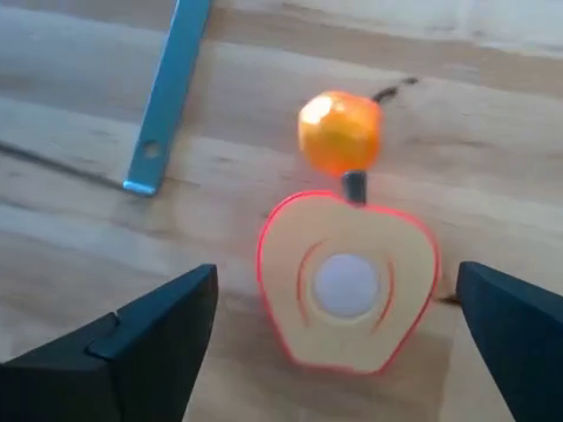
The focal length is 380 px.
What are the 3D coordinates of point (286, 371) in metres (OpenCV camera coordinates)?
(0.002, 0.060, 0.142)

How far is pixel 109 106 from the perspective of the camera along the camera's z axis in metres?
0.170

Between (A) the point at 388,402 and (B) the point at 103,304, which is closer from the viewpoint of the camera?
(A) the point at 388,402

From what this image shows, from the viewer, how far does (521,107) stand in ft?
0.466

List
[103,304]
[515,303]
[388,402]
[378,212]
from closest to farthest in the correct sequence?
[515,303], [378,212], [388,402], [103,304]

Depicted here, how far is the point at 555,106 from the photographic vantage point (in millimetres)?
140

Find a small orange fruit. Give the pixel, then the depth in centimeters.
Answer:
(339, 131), 12.7 centimeters

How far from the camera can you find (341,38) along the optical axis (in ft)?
0.519

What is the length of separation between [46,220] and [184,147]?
0.067 meters

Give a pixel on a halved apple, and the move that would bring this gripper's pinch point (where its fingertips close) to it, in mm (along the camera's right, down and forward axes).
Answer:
(348, 284), offset (2, 4, 7)

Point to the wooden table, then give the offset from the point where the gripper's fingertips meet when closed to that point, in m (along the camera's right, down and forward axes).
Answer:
(536,152), offset (0.080, -0.041, 0.030)

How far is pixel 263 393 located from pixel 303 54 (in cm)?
13.7

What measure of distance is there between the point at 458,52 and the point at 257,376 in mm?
152

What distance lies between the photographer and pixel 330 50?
0.158 meters

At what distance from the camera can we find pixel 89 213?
16.4 cm

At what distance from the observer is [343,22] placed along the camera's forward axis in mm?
159

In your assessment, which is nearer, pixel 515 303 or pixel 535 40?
pixel 515 303

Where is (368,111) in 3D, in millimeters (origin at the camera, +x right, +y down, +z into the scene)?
(31, -35, 131)

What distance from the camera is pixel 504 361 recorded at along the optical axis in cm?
8.1

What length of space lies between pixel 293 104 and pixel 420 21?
64 millimetres
